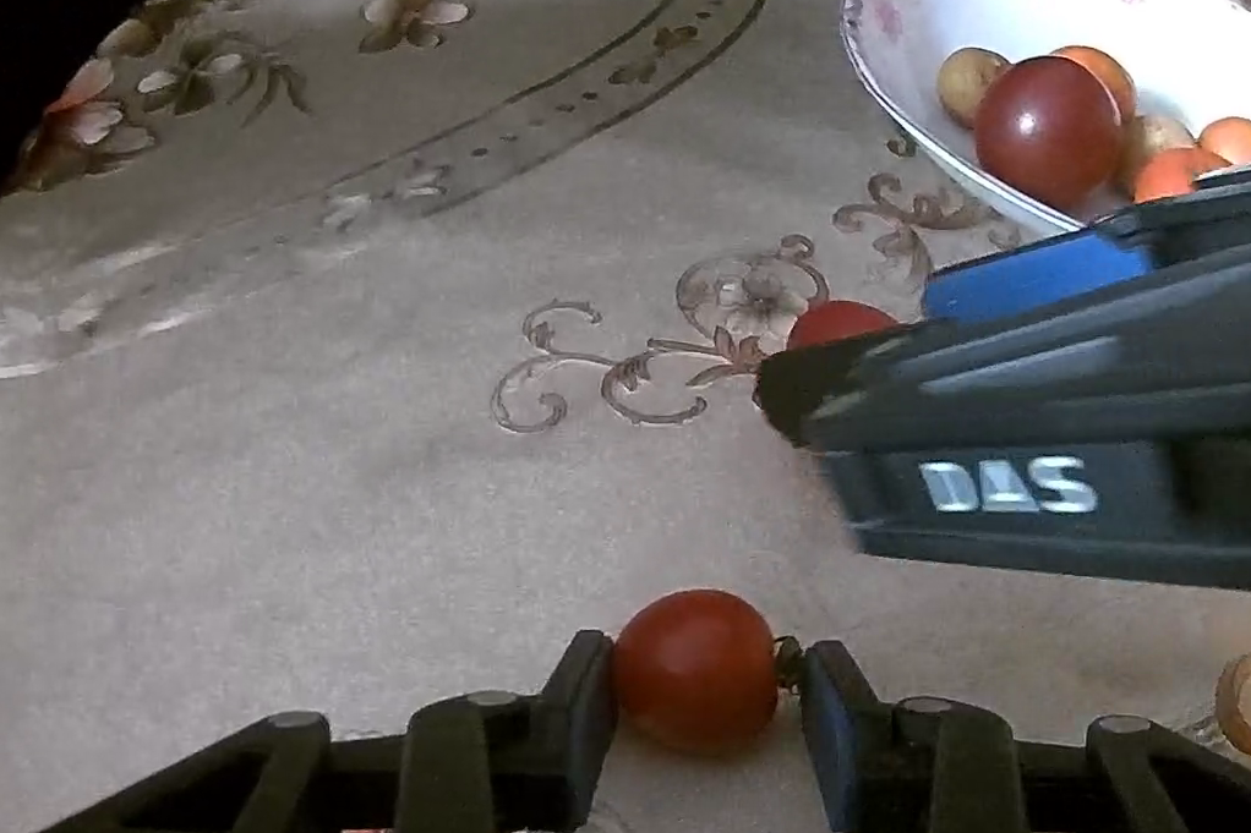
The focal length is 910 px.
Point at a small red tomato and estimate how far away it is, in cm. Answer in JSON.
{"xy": [692, 659], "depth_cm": 13.4}
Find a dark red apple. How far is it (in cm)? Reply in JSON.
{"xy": [1045, 119], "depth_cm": 19.8}
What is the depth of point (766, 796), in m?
0.147
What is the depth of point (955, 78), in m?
0.229
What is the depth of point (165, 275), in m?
0.202
